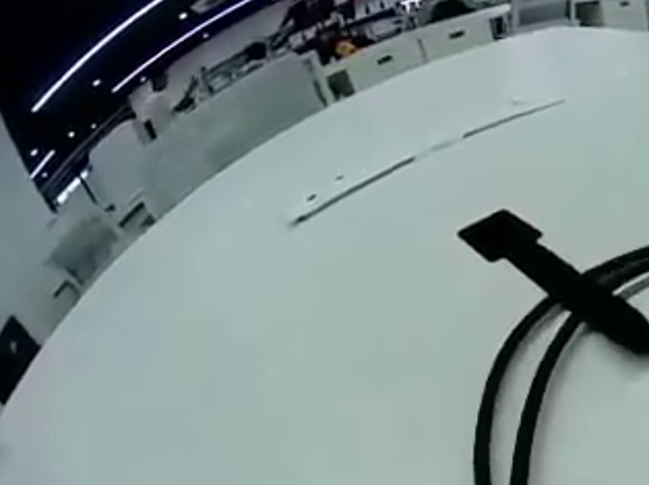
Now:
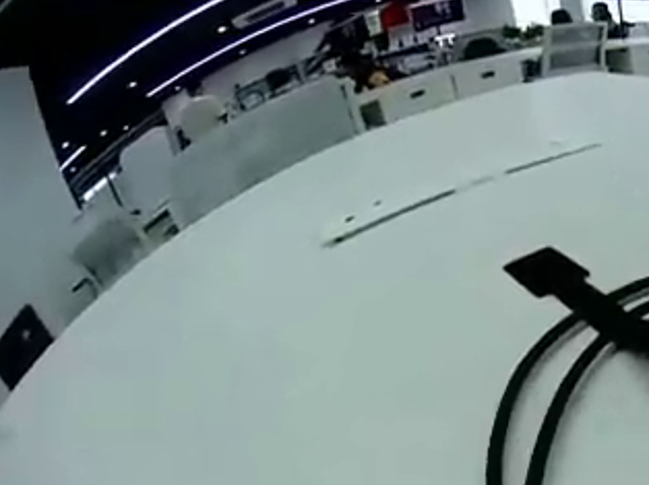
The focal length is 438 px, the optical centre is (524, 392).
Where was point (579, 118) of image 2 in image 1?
[544, 75]
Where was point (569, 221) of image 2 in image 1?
[529, 181]
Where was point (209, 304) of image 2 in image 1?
[183, 296]
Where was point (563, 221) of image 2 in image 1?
[522, 182]
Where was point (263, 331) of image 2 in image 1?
[234, 319]
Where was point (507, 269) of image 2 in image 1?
[462, 235]
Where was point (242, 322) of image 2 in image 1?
[215, 312]
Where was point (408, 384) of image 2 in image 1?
[369, 361]
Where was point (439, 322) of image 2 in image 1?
[398, 296]
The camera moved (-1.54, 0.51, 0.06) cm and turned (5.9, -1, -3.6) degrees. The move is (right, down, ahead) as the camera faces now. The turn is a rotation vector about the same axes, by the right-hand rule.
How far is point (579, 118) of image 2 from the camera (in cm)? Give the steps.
In image 1: (544, 75)
Lens distortion: too large to triangulate
Depth by eye ~ 49.5 cm
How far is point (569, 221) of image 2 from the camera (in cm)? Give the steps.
In image 1: (529, 181)
Lens distortion: too large to triangulate
Depth by eye ~ 28.3 cm
